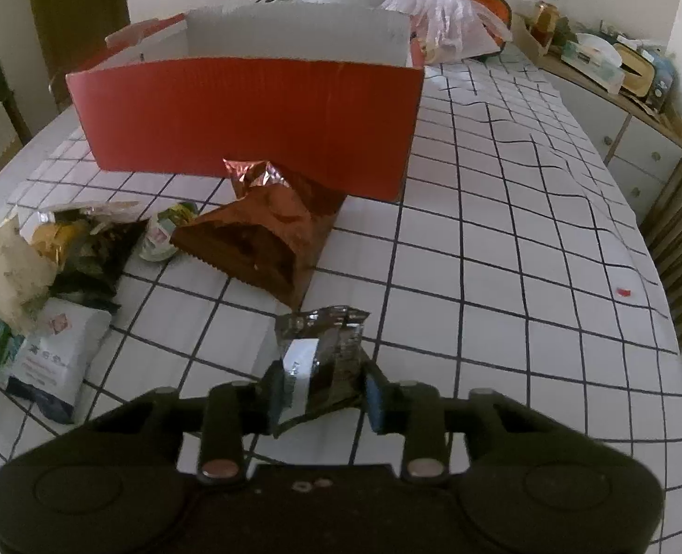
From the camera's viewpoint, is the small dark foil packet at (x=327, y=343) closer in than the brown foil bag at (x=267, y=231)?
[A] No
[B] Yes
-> [B]
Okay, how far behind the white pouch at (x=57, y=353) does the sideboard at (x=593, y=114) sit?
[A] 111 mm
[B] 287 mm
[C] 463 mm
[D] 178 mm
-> [C]
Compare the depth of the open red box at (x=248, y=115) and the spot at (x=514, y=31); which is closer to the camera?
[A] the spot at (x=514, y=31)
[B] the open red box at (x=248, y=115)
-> [B]
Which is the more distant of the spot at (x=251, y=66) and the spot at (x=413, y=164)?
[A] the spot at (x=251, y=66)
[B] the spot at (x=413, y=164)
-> [B]
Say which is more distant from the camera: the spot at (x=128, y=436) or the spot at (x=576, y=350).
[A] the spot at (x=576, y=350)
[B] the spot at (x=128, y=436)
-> [A]
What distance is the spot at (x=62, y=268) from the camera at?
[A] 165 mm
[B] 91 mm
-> [A]
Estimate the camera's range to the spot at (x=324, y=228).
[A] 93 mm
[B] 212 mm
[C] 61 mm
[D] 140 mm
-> [B]
